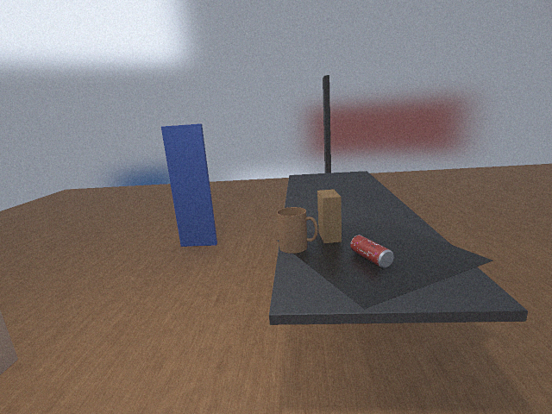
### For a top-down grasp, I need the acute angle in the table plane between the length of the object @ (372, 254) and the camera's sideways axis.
67°.

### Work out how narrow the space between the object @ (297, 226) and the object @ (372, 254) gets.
10.7 centimetres.

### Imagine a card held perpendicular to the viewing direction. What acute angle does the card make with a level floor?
73°.

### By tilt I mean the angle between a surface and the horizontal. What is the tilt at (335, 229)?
90°.

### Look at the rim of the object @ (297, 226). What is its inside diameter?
9.0 centimetres.

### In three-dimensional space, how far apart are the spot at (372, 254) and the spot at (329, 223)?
19.9 centimetres.

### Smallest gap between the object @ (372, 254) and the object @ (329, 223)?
8.1 centimetres.

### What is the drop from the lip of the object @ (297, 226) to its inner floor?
11.9 centimetres.

